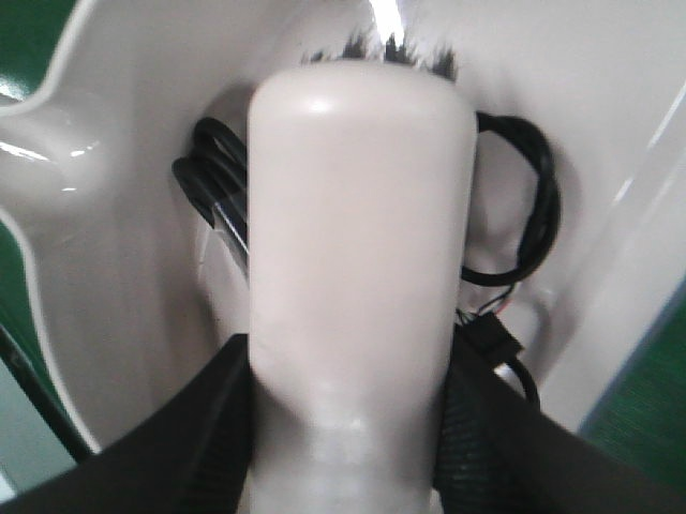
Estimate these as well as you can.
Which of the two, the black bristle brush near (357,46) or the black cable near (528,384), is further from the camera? black bristle brush
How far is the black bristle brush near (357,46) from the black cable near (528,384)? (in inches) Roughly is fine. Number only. 5
